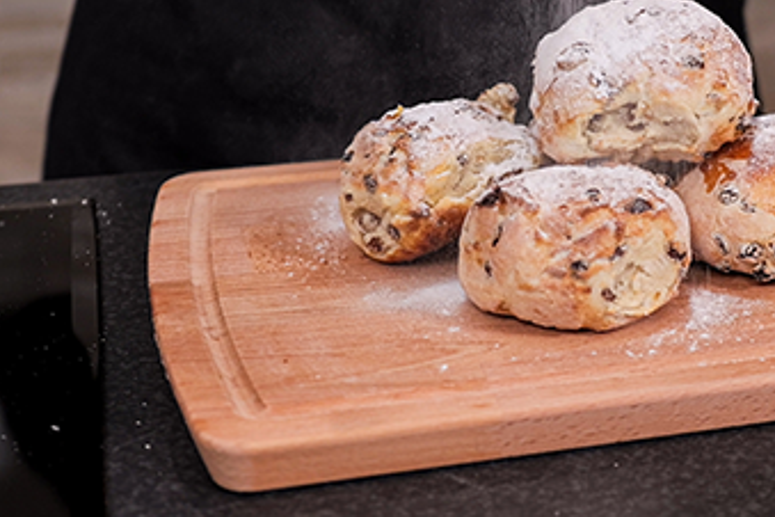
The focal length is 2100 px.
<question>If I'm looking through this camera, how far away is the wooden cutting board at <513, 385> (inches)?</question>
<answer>30.5</answer>
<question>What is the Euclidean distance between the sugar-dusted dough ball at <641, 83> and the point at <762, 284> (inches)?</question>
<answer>3.9</answer>
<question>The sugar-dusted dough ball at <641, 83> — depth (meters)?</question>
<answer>0.853</answer>
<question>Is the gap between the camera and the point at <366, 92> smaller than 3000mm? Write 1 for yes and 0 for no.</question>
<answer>1</answer>
